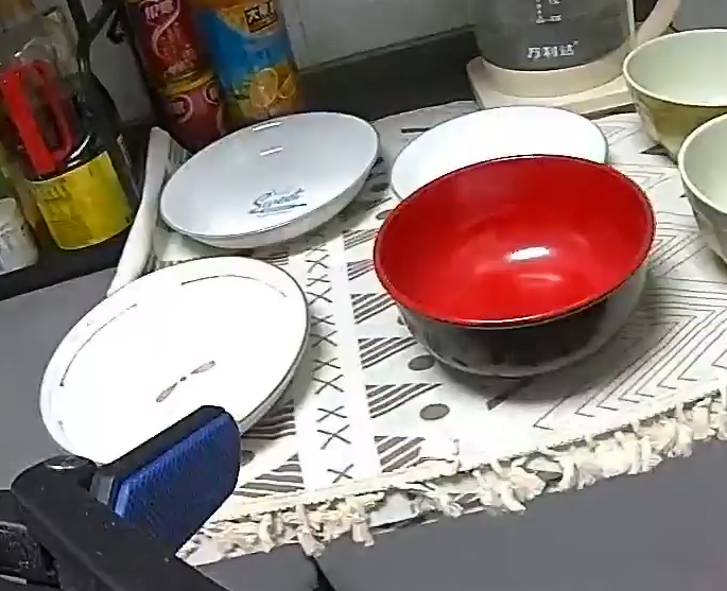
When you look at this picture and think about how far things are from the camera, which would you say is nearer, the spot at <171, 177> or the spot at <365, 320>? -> The spot at <365, 320> is nearer.
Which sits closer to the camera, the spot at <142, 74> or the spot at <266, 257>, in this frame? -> the spot at <266, 257>
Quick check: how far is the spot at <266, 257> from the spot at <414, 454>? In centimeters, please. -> It's about 25 centimeters.
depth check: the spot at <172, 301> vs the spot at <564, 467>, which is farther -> The spot at <172, 301>, it's more distant.
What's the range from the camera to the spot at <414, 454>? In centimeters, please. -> About 44 centimeters from the camera.
